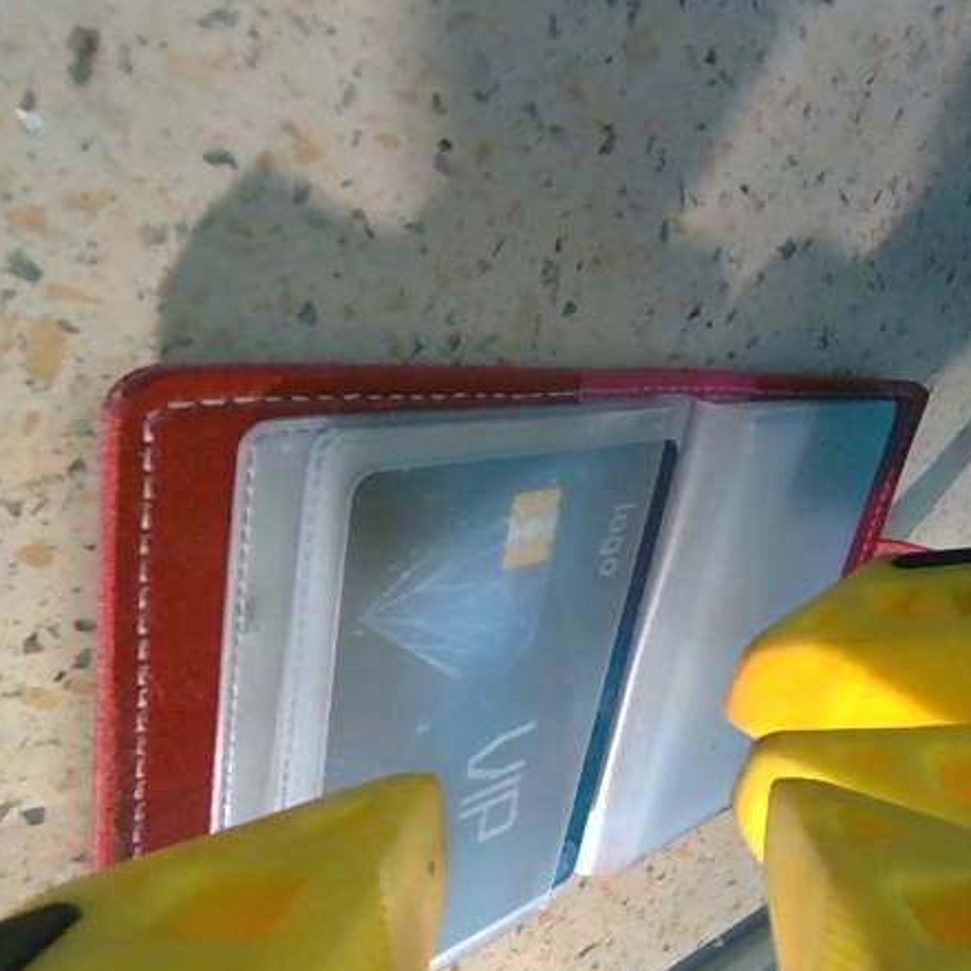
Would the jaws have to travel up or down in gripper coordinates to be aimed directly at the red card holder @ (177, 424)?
Up.
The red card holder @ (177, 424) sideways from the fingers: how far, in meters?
Left by 0.040 meters.
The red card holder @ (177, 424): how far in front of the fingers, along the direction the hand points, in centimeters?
0.6 centimeters.
